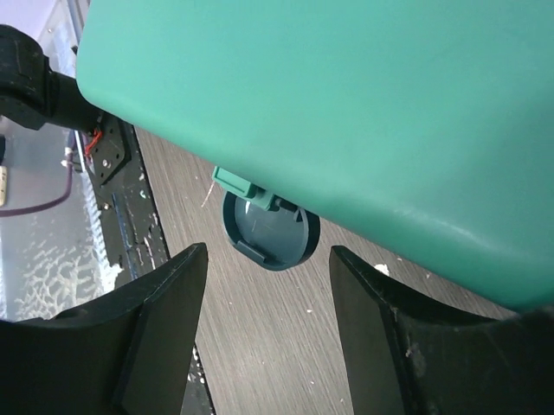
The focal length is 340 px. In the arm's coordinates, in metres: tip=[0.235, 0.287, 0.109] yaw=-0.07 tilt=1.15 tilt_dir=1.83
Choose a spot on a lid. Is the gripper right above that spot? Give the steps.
Lid: pixel (278, 237)
Going straight down, the gripper lands at: (267, 252)
Error right in the image ≈ 0.012 m
Error up in the image ≈ 0.005 m
Image right, in the arm's axes = (cos(yaw), sin(yaw)) = (cos(-0.07), sin(-0.07)) = (0.998, -0.070)
Image up, in the arm's axes = (-sin(yaw), cos(yaw)) = (0.070, 0.998)
Move = error right * image right + error up * image up = 0.012 * (0.998, -0.070) + 0.005 * (0.070, 0.998) = (0.012, 0.004) m
New position = tip + move = (0.235, 0.287) + (0.012, 0.004) = (0.247, 0.291) m
Distance to move = sqrt(0.012^2 + 0.004^2) = 0.013 m
Lined up (within 0.02 m)? 0.013 < 0.02, so yes
